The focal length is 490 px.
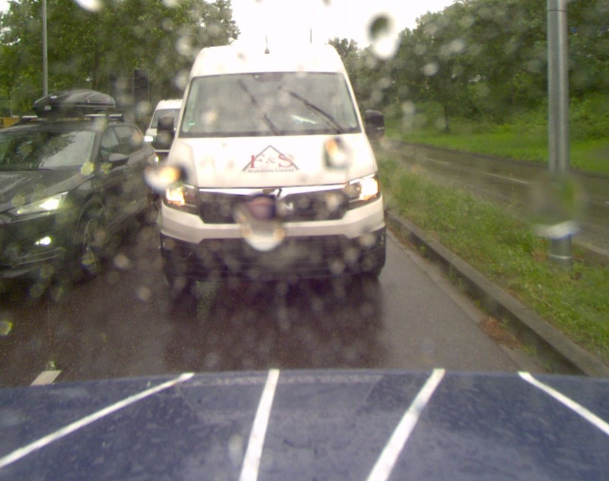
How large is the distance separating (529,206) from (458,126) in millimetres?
34909

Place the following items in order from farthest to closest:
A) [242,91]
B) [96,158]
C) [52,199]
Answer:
[96,158] > [242,91] > [52,199]

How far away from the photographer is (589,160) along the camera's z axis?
16890mm

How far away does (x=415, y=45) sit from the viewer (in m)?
36.2

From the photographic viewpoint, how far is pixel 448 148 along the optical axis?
91.9ft

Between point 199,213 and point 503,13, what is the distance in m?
24.3

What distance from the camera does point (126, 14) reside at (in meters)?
21.1

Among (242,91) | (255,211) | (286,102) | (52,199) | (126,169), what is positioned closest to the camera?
(255,211)

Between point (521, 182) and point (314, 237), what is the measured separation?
11.6m

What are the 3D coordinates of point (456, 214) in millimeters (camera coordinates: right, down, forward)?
(1929, -368, 6526)

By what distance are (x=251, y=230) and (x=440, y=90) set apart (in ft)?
122

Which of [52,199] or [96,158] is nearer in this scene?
[52,199]

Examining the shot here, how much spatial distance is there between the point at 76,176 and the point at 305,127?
9.58 ft

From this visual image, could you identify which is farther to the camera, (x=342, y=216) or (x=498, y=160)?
(x=498, y=160)

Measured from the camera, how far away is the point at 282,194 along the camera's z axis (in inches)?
153

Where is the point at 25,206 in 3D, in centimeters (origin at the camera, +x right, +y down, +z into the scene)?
(-258, -31, 437)

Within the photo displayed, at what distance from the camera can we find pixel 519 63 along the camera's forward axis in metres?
23.1

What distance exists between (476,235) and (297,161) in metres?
2.65

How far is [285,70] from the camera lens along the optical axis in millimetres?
5172

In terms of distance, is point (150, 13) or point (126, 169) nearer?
point (126, 169)

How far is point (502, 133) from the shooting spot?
33974 millimetres

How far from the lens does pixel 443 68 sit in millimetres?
35903

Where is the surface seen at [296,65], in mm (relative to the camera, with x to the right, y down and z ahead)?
(-99, -1981, 5283)
